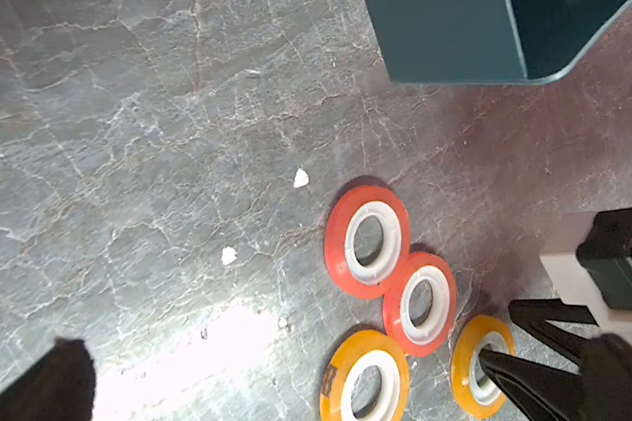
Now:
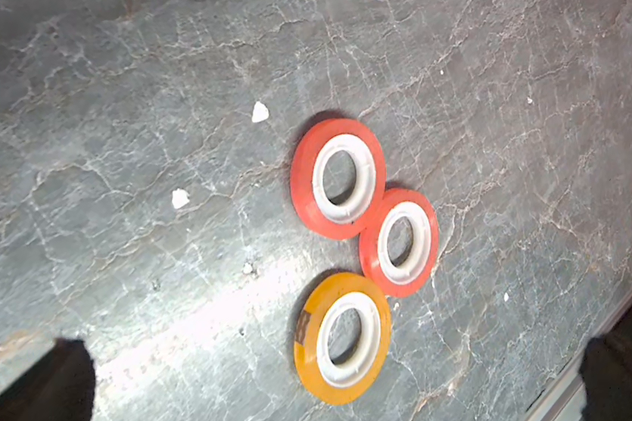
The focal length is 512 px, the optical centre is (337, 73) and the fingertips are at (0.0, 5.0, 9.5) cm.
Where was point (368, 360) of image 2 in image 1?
[386, 415]
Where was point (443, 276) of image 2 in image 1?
[459, 338]
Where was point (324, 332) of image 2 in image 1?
[348, 386]
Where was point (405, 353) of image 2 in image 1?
[421, 411]
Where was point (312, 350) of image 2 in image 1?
[337, 403]
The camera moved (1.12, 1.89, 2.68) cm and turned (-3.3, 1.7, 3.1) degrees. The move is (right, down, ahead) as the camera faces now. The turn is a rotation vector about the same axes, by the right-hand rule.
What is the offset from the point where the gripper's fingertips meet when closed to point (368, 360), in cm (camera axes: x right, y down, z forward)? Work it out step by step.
Match in image 1: (386, 415)
Lens distortion: small
Without the rotation = (386, 415) rotated by (3.3, -1.7, -3.1) degrees = (386, 370)
Parallax in x = 386 - 368 = 18 px
Pixels from centre = 386 - 337 = 49 px
Depth = (focal length · move right - pixels from centre · move ahead) / parallax = (512 · 1.12 - 49 · 2.68) / 18 = (573.44 - 131.32) / 18 = 442.12 / 18 = 24.6 cm
Right of the camera ≈ 1.5 cm
Down from the camera ≈ 12.9 cm
From the fingertips = (right, down, depth) - fingertips = (1.5, 12.9, 24.6) - (0.0, 5.0, 9.5) = (1.5, 7.9, 15.1) cm
Between the fingers? no
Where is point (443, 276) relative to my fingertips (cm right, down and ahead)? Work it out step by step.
Match in image 1: (459, 338)
Lens distortion: small, but non-square pixels can throw off triangulation
Depth ≈ 29.8 cm
Right of the camera ≈ 6.2 cm
Down from the camera ≈ 11.1 cm
From the fingertips = (right, down, depth) - fingertips = (6.2, 11.1, 29.8) - (0.0, 5.0, 9.5) = (6.2, 6.1, 20.3) cm
Between the fingers? no
